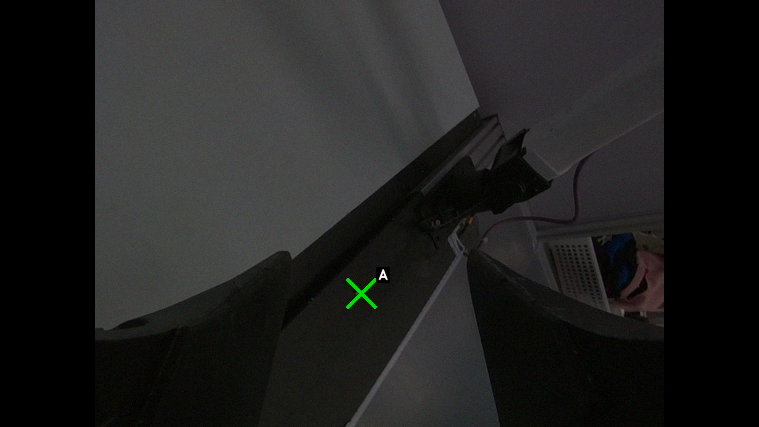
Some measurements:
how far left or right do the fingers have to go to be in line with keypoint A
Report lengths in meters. 0.020 m left or so.
